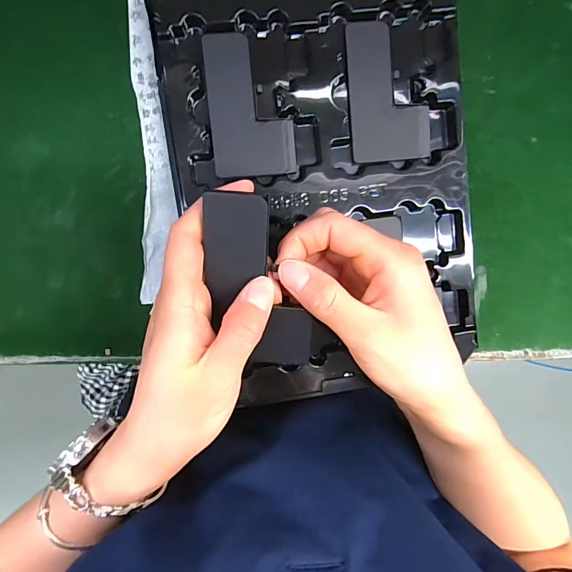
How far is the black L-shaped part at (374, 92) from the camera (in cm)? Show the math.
Edge pixels: (382, 21), (392, 161)
Physical span ~ 10.2 cm
Span in the image = sqrt((392 - 382)**2 + (161 - 21)**2) = 140 px
Focal length ~ 380 px
Depth = focal length * physical span / span in the image = 380 * 10.2 / 140 = 27.7 cm
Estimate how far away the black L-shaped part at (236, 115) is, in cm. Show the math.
Edge pixels: (241, 33), (257, 177)
Physical span ~ 10.2 cm
Span in the image = sqrt((257 - 241)**2 + (177 - 33)**2) = 145 px
Depth = focal length * physical span / span in the image = 380 * 10.2 / 145 = 26.7 cm
